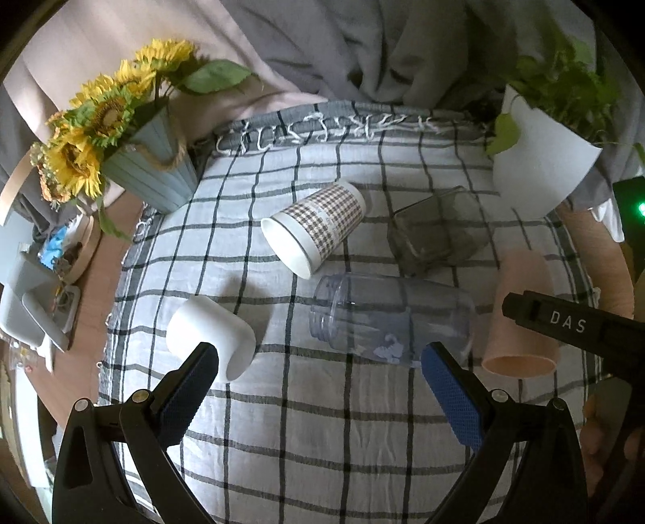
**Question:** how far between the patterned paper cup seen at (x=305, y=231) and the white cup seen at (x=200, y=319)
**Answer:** roughly 11.8 centimetres

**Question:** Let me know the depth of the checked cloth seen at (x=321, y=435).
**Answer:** 18.8 centimetres.

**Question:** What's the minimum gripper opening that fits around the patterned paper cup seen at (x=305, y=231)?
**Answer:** Around 5.7 centimetres, I'd say.

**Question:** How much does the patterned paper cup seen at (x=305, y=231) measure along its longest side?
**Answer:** Somewhere around 10.6 centimetres.

